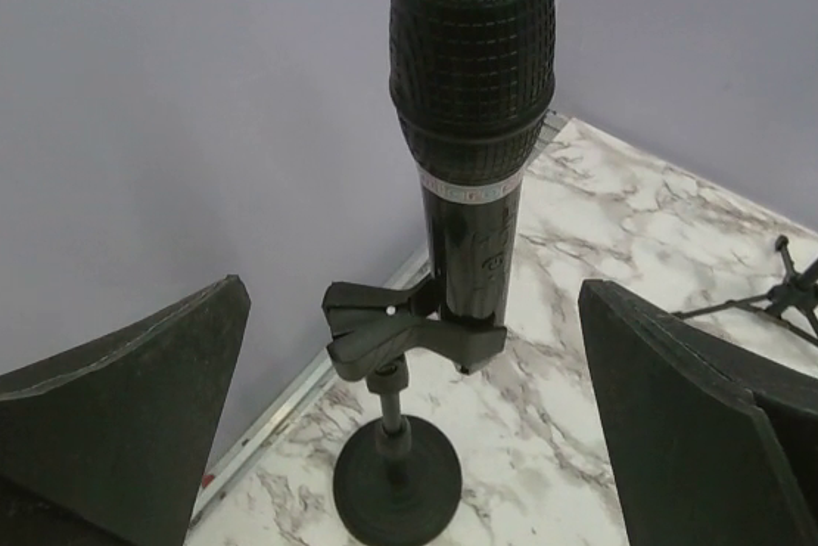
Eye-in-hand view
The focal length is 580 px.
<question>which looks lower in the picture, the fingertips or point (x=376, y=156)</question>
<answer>The fingertips are lower in the picture.</answer>
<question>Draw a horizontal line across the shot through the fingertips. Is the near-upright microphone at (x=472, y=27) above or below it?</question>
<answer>The near-upright microphone at (x=472, y=27) appears above the fingertips in the shot.</answer>
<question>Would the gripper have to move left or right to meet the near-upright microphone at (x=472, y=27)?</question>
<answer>For alignment with the near-upright microphone at (x=472, y=27), the direction of travel is right.</answer>
